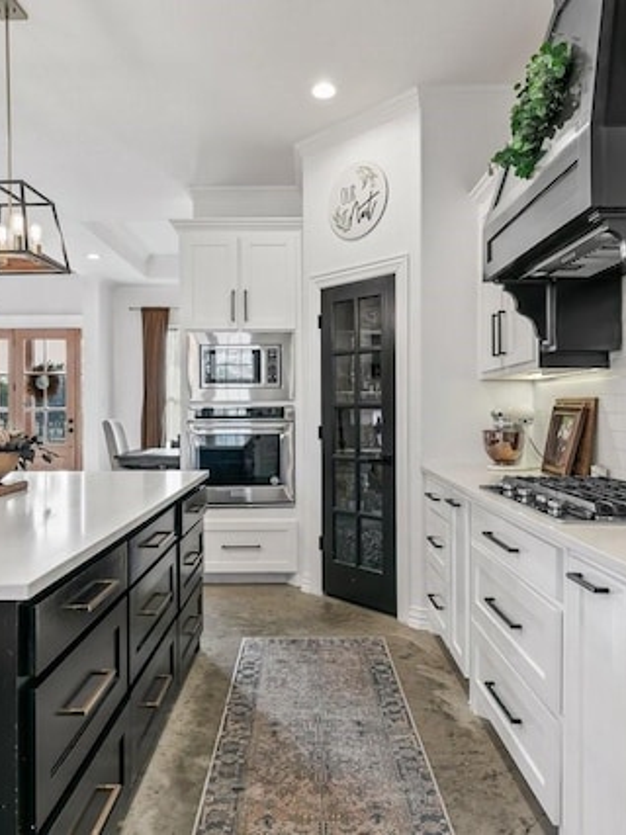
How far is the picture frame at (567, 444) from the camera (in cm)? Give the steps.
Edge pixels: (572, 404), (558, 475)
Actual size: about 31.7 cm
Size in the image = sqrt((572 - 558)^2 + (475 - 404)^2) = 72 px
Focal length: about 640 px
Depth = focal length * actual size / size in the image = 640 * 31.7 / 72 = 281.8 cm
